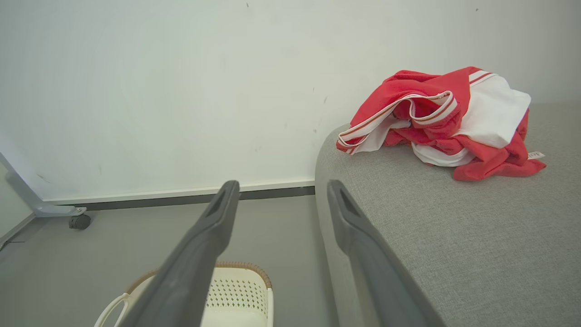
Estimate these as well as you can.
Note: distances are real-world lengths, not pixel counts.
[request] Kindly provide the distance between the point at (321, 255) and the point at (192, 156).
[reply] About 20.6 inches, straight-line.
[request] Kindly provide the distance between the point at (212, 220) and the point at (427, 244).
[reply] About 9.4 inches, straight-line.
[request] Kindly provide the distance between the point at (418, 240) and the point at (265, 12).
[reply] About 23.0 inches, straight-line.
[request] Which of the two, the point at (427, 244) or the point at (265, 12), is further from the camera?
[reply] The more distant is the point at (265, 12).
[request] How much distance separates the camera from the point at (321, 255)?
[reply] Approximately 24.5 inches.
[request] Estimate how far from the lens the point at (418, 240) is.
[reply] 9.4 inches or so.
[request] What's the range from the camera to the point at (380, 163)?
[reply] Approximately 14.0 inches.
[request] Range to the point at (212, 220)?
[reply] I'd estimate 3.3 inches.
